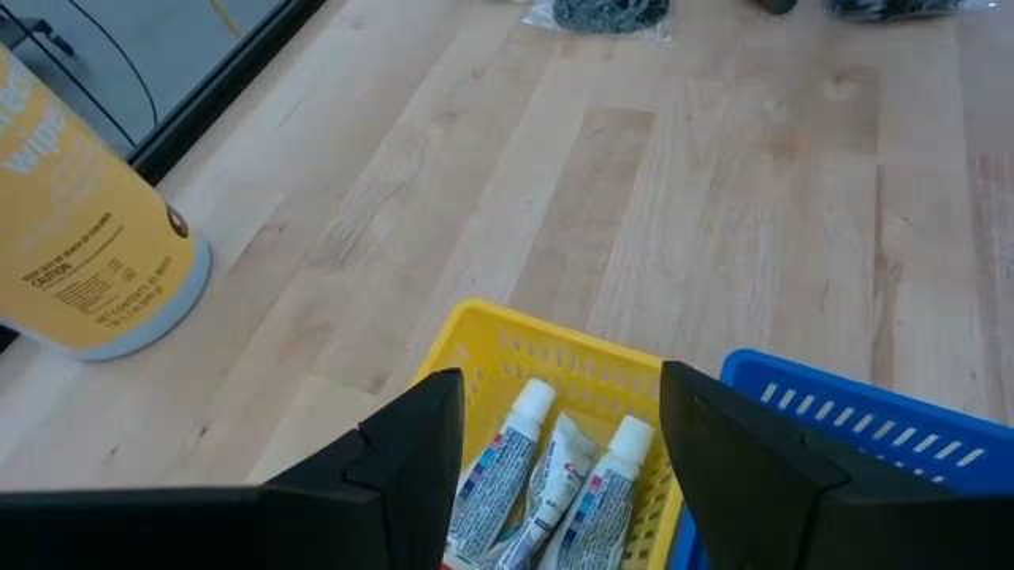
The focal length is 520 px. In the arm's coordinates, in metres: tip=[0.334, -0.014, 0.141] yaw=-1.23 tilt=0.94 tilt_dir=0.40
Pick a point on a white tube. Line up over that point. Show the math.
White tube: pixel (587, 545)
Spot straight below the gripper: (560, 504)
Offset right in the image ≈ 0.011 m
Offset up in the image ≈ -0.014 m
Image right, in the arm's axes = (cos(yaw), sin(yaw)) = (cos(-1.23), sin(-1.23)) = (0.334, -0.942)
Image up, in the arm's axes = (-sin(yaw), cos(yaw)) = (0.942, 0.334)
Move = offset right × image right + offset up × image up = 0.011 × (0.334, -0.942) + (-0.014) × (0.942, 0.334) = (-0.010, -0.015) m
Goal = tip + move = (0.334, -0.014) + (-0.010, -0.015) = (0.324, -0.029) m
Distance to move = √((-0.010)² + (-0.015)²) = 0.018 m
Already lined up (within 0.02 m)? 0.018 < 0.02, so yes
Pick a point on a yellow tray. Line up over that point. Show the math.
Yellow tray: pixel (504, 347)
Spot straight below the gripper: (560, 504)
Offset right in the image ≈ -0.024 m
Offset up in the image ≈ 0.071 m
Image right, in the arm's axes = (cos(yaw), sin(yaw)) = (cos(-1.23), sin(-1.23)) = (0.334, -0.942)
Image up, in the arm's axes = (-sin(yaw), cos(yaw)) = (0.942, 0.334)
Move = offset right × image right + offset up × image up = -0.024 × (0.334, -0.942) + 0.071 × (0.942, 0.334) = (0.059, 0.046) m
Goal = tip + move = (0.334, -0.014) + (0.059, 0.046) = (0.393, 0.032) m
Distance to move = √(0.059² + 0.046²) = 0.075 m
Already lined up (within 0.02 m)? 0.075 ≥ 0.02, so no
